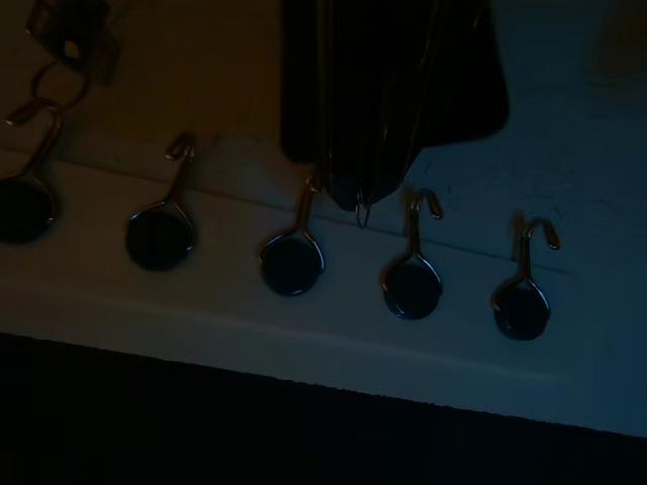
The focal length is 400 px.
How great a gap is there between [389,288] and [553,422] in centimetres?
8.0

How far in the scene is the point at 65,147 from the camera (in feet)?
0.416

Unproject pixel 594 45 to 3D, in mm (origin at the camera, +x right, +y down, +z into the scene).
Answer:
(114, -86, 166)

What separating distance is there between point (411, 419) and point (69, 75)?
0.532ft

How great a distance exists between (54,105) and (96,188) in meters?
0.031

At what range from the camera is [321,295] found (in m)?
0.132

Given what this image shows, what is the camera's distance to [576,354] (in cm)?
14.7

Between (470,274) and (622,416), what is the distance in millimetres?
80

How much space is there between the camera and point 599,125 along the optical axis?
0.163 metres

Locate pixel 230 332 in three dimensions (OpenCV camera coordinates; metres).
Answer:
(-0.029, 0.026, 0.127)

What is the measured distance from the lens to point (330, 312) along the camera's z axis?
132mm

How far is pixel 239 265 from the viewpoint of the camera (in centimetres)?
13.0

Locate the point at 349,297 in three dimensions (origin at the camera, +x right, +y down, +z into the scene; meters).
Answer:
(0.008, 0.016, 0.134)

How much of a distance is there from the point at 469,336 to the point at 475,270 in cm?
2.4

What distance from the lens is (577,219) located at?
0.509 ft

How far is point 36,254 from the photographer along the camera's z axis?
121 millimetres

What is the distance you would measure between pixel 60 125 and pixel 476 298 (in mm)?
150

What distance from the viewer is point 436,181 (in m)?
0.148
